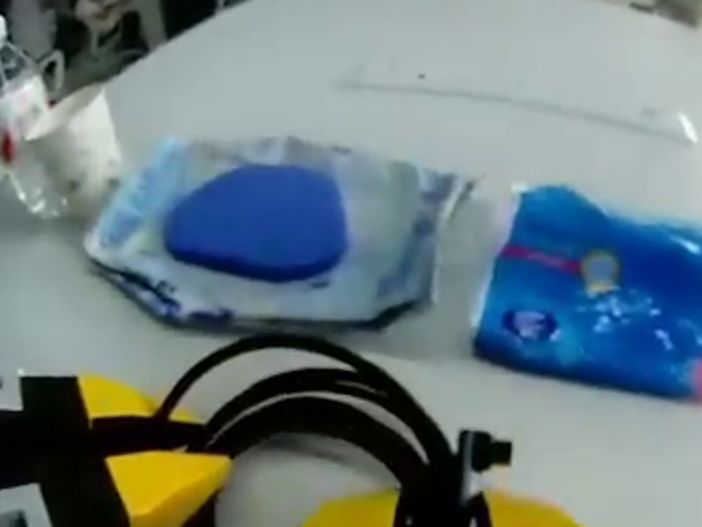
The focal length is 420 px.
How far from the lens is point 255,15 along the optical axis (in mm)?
646

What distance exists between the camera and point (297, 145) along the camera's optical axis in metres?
0.256

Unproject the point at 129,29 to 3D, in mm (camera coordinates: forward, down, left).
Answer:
(3189, -2226, 2205)

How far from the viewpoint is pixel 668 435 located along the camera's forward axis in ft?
0.389

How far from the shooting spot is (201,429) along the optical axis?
0.448 feet

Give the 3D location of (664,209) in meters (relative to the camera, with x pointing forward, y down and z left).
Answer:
(0.201, -0.037, -0.182)

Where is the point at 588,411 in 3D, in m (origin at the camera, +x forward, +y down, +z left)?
(0.134, 0.055, -0.088)

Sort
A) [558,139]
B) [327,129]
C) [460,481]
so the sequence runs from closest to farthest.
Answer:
[460,481] < [558,139] < [327,129]

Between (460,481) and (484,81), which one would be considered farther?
(484,81)

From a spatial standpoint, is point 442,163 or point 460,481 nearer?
point 460,481

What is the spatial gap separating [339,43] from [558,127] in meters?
0.284

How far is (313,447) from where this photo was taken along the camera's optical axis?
14.4 centimetres

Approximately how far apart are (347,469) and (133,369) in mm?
116

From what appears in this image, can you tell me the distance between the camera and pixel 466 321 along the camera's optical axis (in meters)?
0.171

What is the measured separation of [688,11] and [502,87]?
3990 millimetres

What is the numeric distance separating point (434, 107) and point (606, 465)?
26.8cm

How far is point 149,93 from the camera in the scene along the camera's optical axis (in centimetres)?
45.0

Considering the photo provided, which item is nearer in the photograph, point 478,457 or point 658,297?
point 478,457

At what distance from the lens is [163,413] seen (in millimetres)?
127

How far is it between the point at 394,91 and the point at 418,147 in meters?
0.094

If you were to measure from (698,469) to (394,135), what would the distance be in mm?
260

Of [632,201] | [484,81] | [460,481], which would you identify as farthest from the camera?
[484,81]

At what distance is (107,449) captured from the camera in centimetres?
10.4
